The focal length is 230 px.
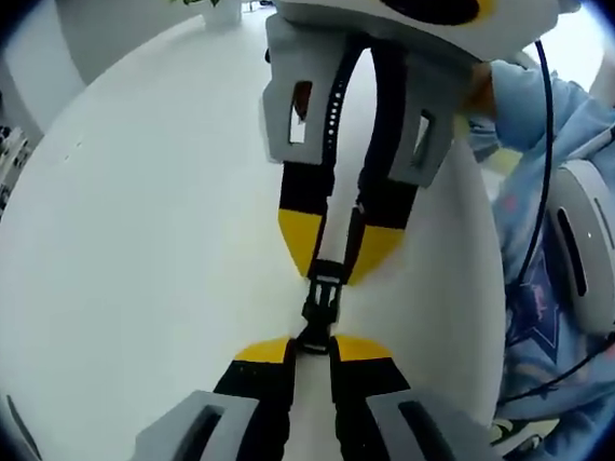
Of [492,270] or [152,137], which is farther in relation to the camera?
[152,137]

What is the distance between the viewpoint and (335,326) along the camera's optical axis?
13.1 cm

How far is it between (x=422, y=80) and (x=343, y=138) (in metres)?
0.137

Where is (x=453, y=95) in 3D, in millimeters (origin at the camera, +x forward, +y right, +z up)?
(69, 62, 57)

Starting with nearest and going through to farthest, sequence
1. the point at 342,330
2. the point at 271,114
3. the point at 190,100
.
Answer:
1. the point at 271,114
2. the point at 342,330
3. the point at 190,100

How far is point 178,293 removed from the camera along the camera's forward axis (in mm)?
137

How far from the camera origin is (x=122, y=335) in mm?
118

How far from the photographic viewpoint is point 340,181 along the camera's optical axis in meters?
0.178

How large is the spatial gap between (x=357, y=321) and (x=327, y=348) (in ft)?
0.086

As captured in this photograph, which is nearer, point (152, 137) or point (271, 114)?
point (271, 114)

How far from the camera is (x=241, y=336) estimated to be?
12.7cm

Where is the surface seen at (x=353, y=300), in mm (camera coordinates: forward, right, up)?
(138, 29, -44)

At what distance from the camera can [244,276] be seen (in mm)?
144

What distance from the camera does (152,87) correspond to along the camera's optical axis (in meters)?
0.280

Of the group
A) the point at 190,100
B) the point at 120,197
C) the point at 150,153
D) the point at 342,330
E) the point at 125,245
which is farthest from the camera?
the point at 190,100

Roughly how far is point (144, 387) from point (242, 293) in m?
0.111

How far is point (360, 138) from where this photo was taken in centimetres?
20.2

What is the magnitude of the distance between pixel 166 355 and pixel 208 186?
13.7cm

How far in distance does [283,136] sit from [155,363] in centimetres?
16.4

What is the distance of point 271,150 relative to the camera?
9.3 centimetres

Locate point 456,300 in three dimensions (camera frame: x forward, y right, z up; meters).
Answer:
(0.136, 0.110, -0.051)

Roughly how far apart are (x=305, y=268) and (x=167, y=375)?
0.123m
